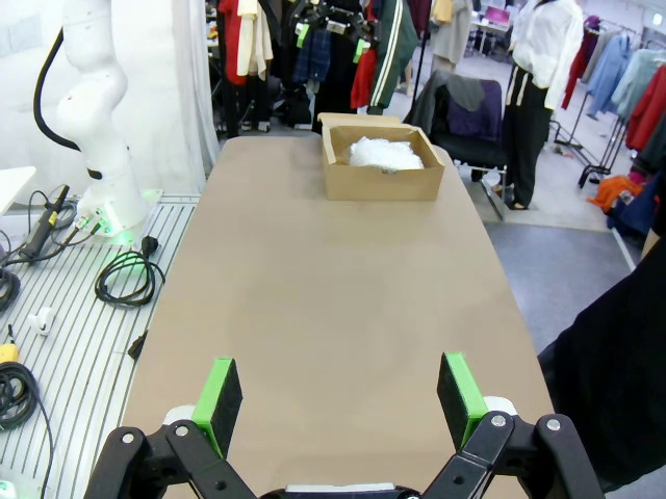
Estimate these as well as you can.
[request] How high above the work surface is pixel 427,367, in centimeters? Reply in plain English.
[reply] Relative to the work surface, the height of pixel 427,367 is 0 cm.
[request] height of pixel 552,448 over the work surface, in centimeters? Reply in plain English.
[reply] Pixel 552,448 is 37 cm above the work surface.
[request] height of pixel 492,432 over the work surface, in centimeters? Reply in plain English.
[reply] Measured up from the work surface, pixel 492,432 is at 36 cm.
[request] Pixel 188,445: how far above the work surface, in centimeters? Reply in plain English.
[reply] Measured up from the work surface, pixel 188,445 is at 36 cm.
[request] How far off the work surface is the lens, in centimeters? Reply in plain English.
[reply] The lens's height over the work surface is 45 cm.
